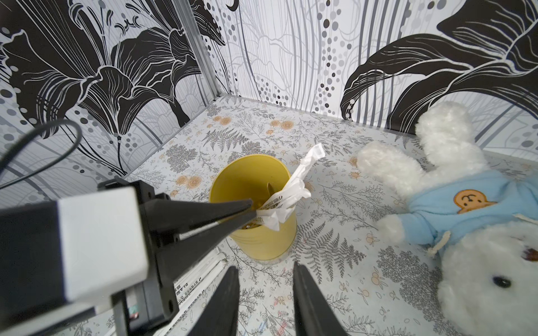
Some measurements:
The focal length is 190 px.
gap between jaw tips and the blue shirt near (x=480, y=200)? Tell me briefly. 12.4 inches from the fingertips.
For alignment with the small mustard-yellow cylindrical cup near (x=241, y=181), what lateral step should the arm take? Tell me briefly. 1.7 inches to the left, approximately.
Determine if the end effector, advanced 4 inches along its pointing direction, would still be short of the small mustard-yellow cylindrical cup near (x=241, y=181). yes
